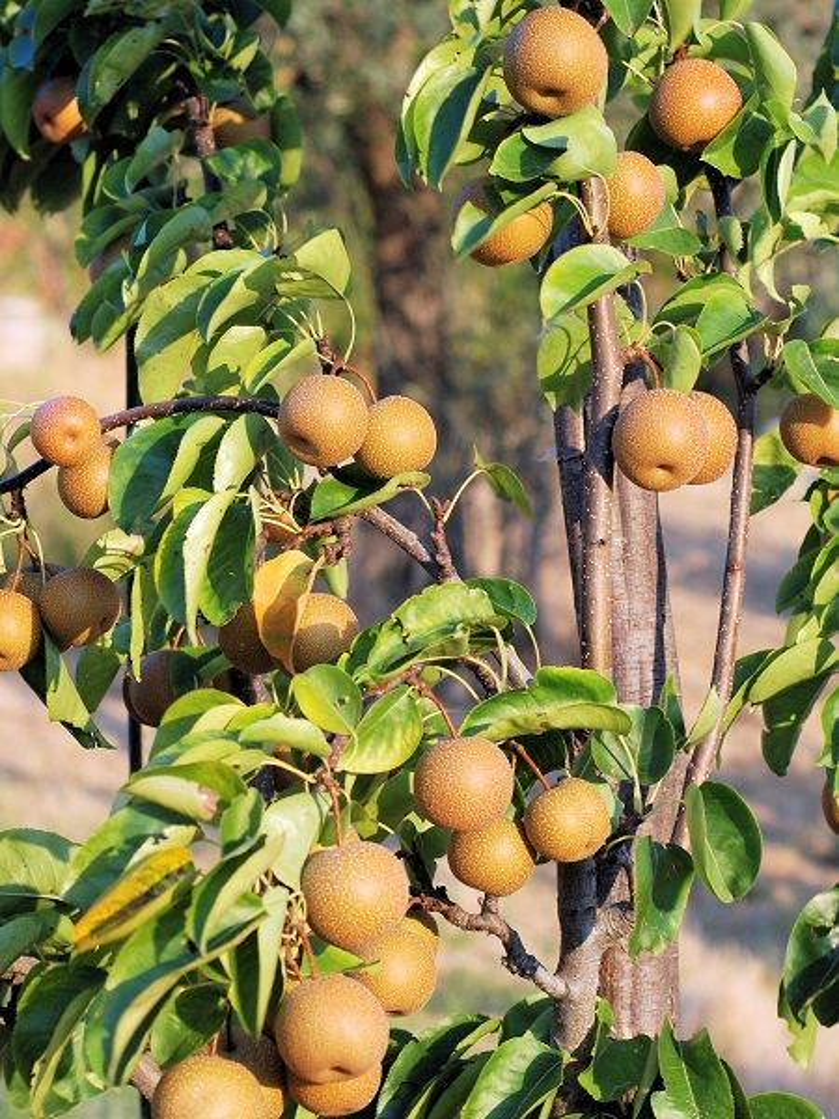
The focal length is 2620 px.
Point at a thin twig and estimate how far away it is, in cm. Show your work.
Location: (735, 541)
Edges: (685, 838), (729, 183)
Size in the image = √((729 - 685)² + (838 - 183)²) = 656 px
Real size ≈ 49.3 cm
Distance = focal length · real size / size in the image = 2620 · 49.3 / 656 = 196.9 cm
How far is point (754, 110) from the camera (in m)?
1.984
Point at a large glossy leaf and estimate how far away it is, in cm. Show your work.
Location: (724, 840)
Edges: (709, 782), (737, 896)
Size in the image = √((737 - 709)² + (896 - 782)²) = 117 px
Real size ≈ 8.1 cm
Distance = focal length · real size / size in the image = 2620 · 8.1 / 117 = 181.4 cm
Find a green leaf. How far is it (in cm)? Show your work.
Location: (549, 707)
Edges: (465, 718), (612, 696)
Size in the image = √((612 - 465)² + (718 - 696)²) = 149 px
Real size ≈ 10.3 cm
Distance = focal length · real size / size in the image = 2620 · 10.3 / 149 = 181.1 cm
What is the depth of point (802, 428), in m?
1.985
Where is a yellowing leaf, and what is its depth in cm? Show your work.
Location: (133, 899)
Edges: (75, 946), (189, 853)
Size in the image = √((189 - 75)² + (946 - 853)²) = 147 px
Real size ≈ 9.0 cm
Distance = focal length · real size / size in the image = 2620 · 9.0 / 147 = 160.4 cm
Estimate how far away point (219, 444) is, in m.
1.886
